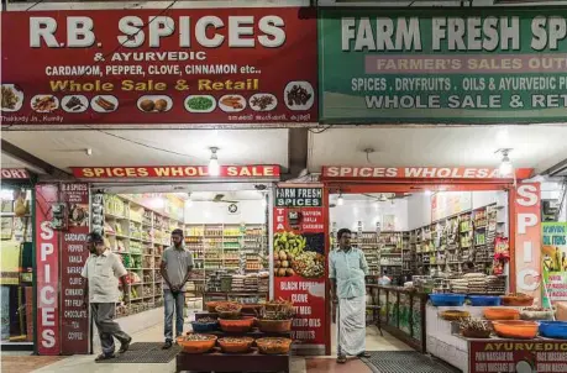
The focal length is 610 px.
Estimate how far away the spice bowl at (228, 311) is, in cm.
739.5
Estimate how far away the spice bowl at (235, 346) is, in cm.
640.4
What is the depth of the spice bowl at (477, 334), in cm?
611.3
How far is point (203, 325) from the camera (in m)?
7.051
